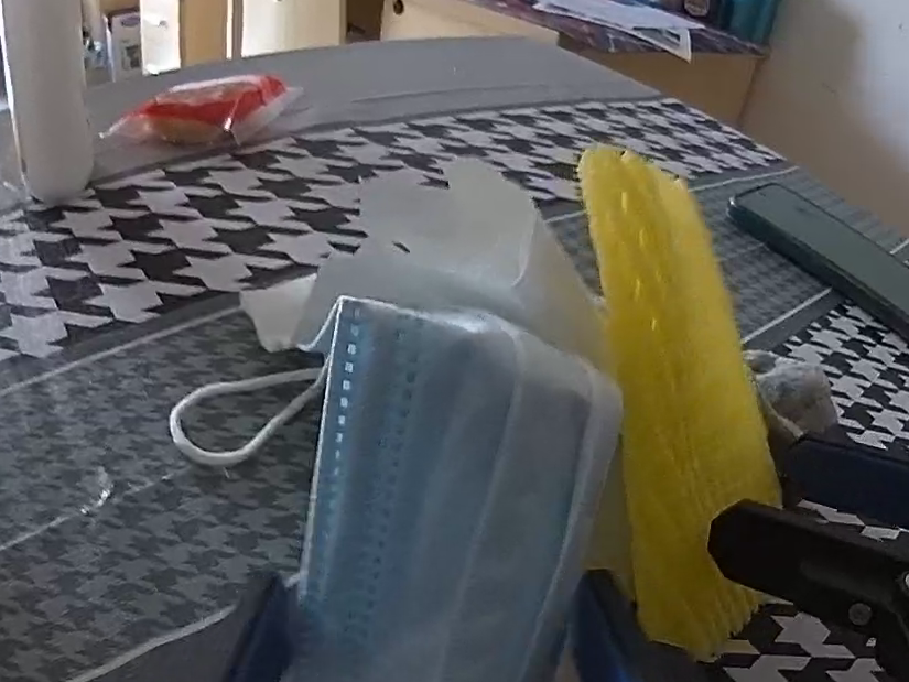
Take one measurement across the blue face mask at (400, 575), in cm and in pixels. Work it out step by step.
Real size ~ 4.6 cm
Edges: (301, 562), (573, 600)
Size in the image = sqrt((573 - 301)**2 + (600 - 562)**2) = 275 px
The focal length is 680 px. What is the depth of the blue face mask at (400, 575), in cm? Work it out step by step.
Distance = focal length * real size / size in the image = 680 * 4.6 / 275 = 11.4 cm
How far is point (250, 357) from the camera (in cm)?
21.2
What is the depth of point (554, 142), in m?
0.38
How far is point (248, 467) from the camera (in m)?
0.18
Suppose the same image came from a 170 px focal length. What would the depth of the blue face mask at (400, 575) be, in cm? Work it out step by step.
Distance = focal length * real size / size in the image = 170 * 4.6 / 275 = 2.8 cm
